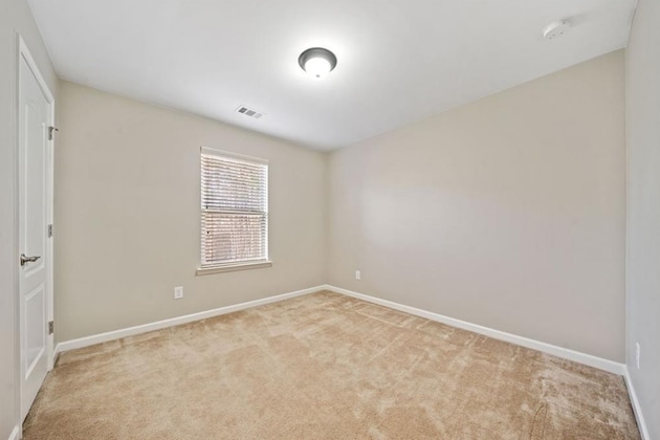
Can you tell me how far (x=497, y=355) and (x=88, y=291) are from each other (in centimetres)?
368

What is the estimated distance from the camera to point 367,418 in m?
1.56

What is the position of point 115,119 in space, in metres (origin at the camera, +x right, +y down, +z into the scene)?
(-2.08, -0.97, 2.59)

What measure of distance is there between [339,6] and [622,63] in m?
2.21

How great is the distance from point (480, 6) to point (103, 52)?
105 inches

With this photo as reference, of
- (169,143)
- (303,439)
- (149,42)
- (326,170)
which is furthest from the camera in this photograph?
(326,170)

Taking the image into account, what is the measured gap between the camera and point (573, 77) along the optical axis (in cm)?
220

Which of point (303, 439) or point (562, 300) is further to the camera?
point (562, 300)

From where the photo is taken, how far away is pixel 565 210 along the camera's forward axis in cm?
224

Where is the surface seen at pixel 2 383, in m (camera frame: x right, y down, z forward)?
(-1.52, 0.76, 1.24)

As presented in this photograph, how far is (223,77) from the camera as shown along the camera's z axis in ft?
7.66

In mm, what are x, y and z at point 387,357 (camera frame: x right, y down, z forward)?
(487, 1169, 2257)

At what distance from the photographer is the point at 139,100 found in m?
2.71

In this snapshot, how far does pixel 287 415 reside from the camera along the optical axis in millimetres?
1590

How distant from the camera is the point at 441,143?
306 cm

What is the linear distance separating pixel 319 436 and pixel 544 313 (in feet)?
7.15

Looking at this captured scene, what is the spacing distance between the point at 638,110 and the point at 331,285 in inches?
150

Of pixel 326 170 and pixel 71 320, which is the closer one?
pixel 71 320

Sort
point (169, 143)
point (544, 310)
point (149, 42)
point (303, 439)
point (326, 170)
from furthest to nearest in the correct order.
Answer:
point (326, 170) → point (169, 143) → point (544, 310) → point (149, 42) → point (303, 439)

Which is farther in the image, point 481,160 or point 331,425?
point 481,160

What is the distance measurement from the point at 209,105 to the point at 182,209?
1.17 meters

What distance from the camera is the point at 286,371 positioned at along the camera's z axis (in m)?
2.05

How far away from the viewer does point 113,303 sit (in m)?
2.56
